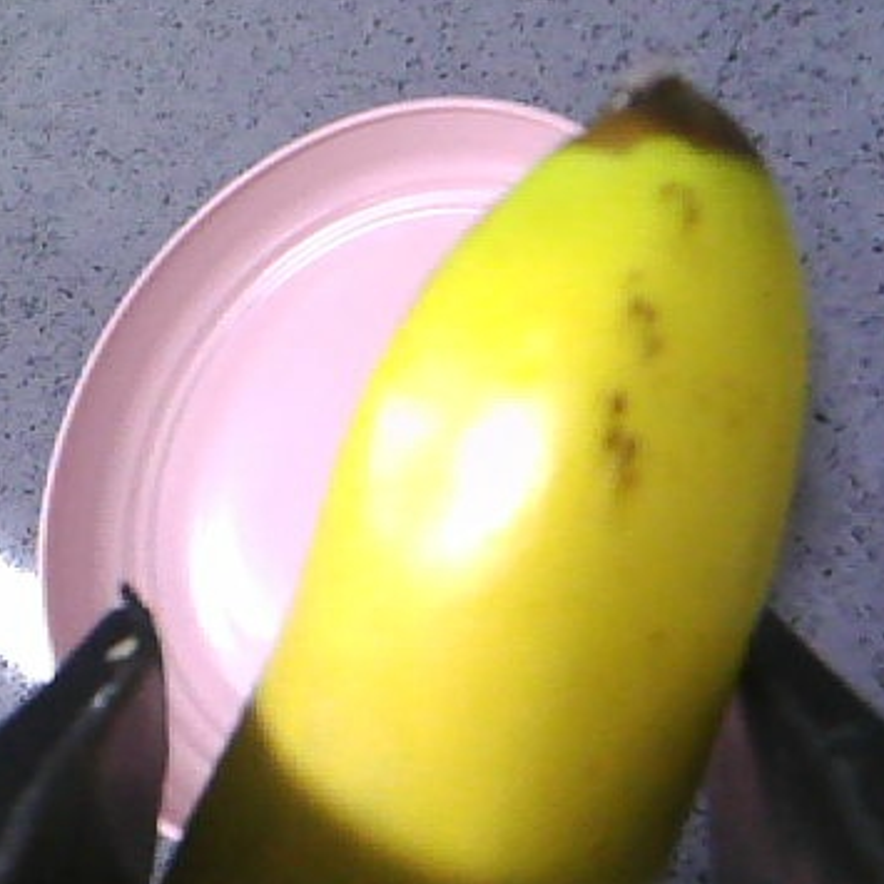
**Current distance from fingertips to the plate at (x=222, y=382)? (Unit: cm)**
25.0

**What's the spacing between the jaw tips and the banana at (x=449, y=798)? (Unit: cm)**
2.9

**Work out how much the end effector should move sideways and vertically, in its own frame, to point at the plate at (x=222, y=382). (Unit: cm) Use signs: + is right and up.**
-5.6, -6.0

